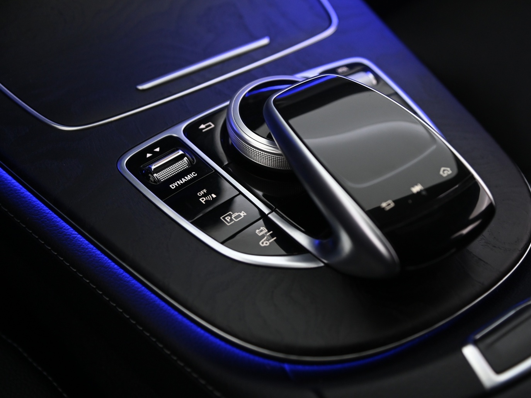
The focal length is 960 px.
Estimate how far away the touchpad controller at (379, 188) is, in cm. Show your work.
Edge pixels: (322, 75), (393, 276)
True size ≈ 9.3 cm
Size in pixels = √((393 − 322)² + (276 − 75)²) = 213 px
Depth = focal length × true size ÷ size in pixels = 960 × 9.3 ÷ 213 = 41.9 cm
